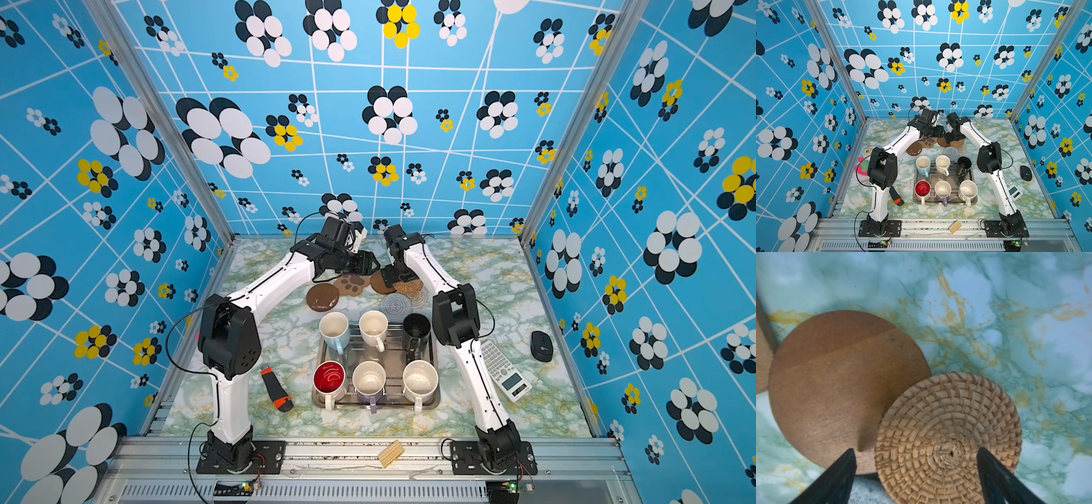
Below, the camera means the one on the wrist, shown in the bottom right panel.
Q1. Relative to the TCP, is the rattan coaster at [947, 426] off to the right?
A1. Yes

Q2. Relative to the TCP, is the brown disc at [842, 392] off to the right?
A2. No

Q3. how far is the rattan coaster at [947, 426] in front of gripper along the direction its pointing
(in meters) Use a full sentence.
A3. The approach-axis offset between the TCP and the rattan coaster at [947, 426] is 0.009 m.

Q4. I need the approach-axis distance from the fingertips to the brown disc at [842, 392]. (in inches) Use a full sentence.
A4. The remaining forward travel before the fingers are even with the brown disc at [842, 392] is 0.8 in.

